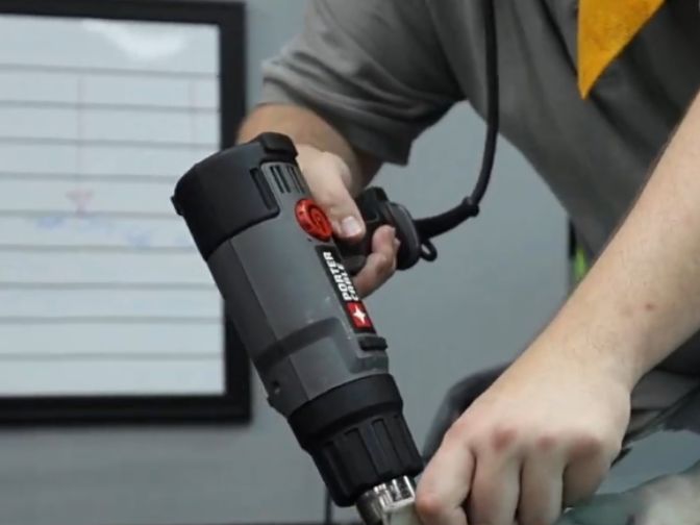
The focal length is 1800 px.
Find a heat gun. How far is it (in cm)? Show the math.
Location: (304, 316)
Edges: (233, 149), (388, 501)
Span in the image = √((388 − 233)² + (501 − 149)²) = 385 px
True span ≈ 22.0 cm
Depth = focal length × true span / span in the image = 1800 × 22.0 / 385 = 102.9 cm
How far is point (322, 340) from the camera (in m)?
1.009
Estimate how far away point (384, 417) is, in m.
0.977
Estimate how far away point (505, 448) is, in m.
0.835
